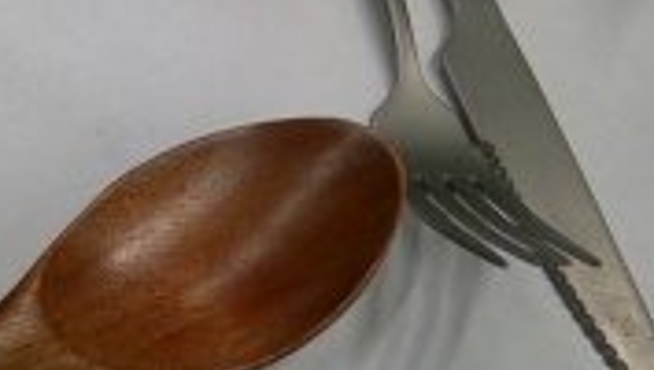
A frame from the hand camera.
Operator: is the camera less than 0.23 meters away from the wooden spoon at (193,260)
Robot: yes
Operator: Give me the depth of point (482,160).
Robot: Close to 0.172 meters.
Operator: Now find how far point (253,38) is from the wooden spoon at (193,260).
Robot: 0.067 meters or so.
Operator: I want to know how far point (530,168) is from the camera.
Robot: Around 0.174 meters.
Operator: Work out whether point (282,179) or point (253,38) is the more distant one.
Robot: Point (253,38) sits farther back.
